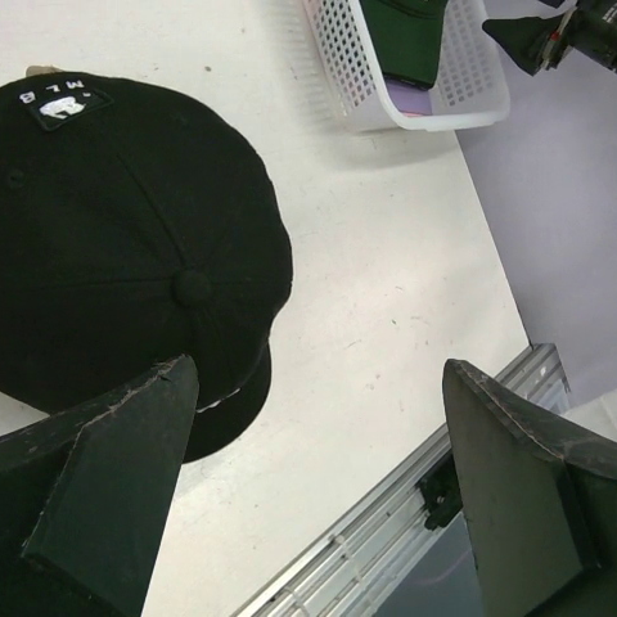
The distance from the fingertips to the black cap is 10.9 cm.
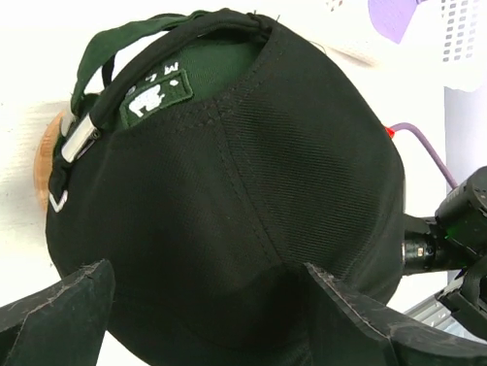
The distance from the fingertips to the black cap is 4.4 cm.
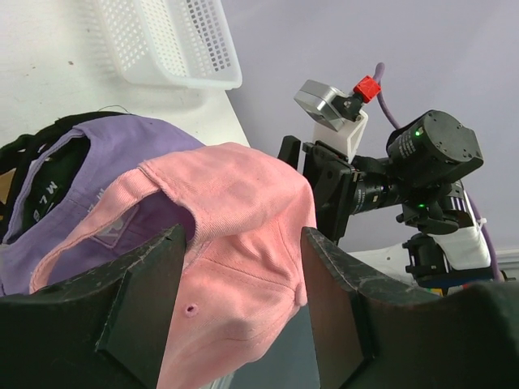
The distance from the fingertips to the pink hat is 3.2 cm.
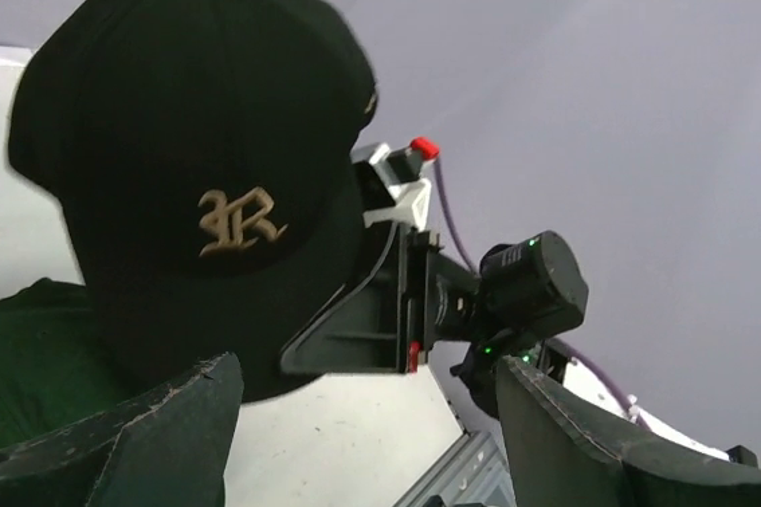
The distance from the fingertips to the black cap is 14.9 cm.
